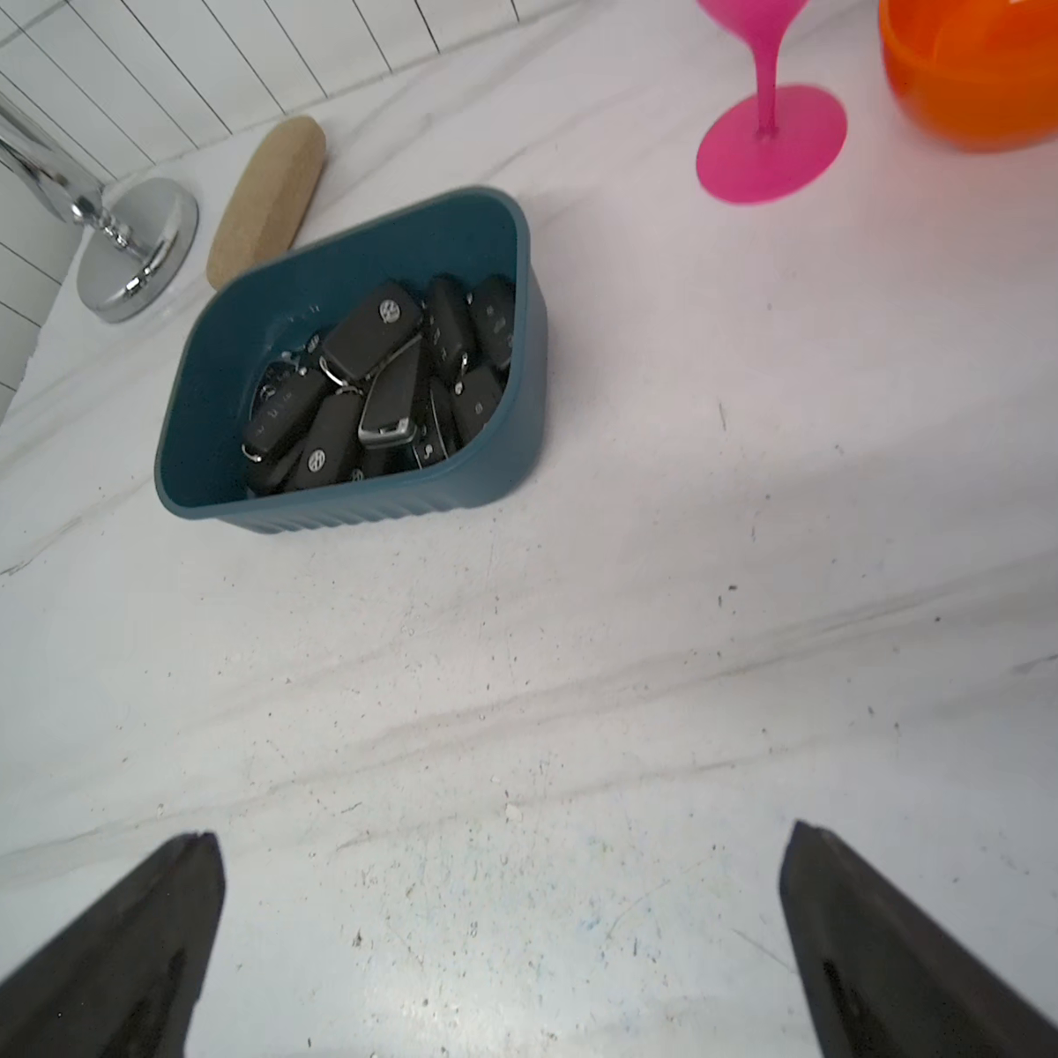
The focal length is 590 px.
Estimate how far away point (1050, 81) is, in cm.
21.9
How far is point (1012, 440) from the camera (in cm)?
23.8
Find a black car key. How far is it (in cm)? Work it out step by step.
Pixel: (381, 324)
Opposite edges: (331, 374), (410, 295)
Apparent size = √((410 − 331)² + (374 − 295)²) = 112 px
Physical size ≈ 6.7 cm
Depth = focal length × physical size ÷ apparent size = 590 × 6.7 ÷ 112 = 35.3 cm
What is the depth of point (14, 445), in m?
0.597
